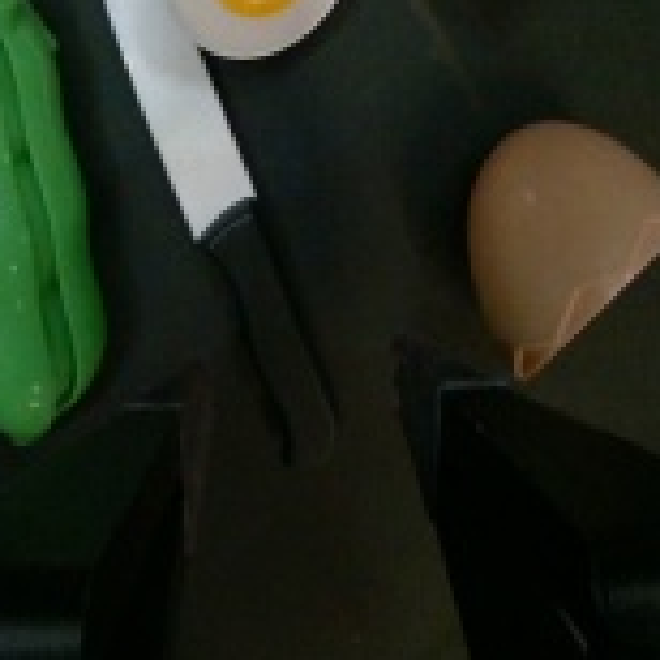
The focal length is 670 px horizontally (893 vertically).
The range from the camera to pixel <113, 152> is 16.5 cm.
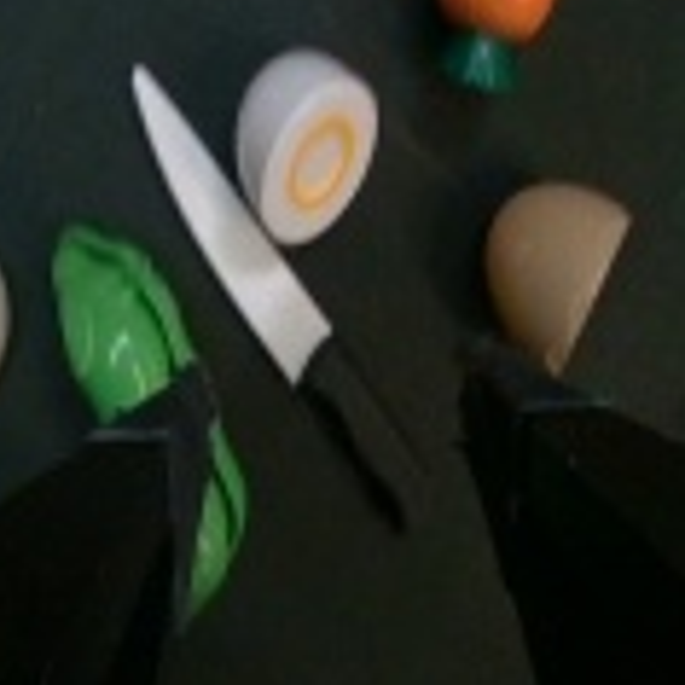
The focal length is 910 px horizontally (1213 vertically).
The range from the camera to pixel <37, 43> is 24.5 cm.
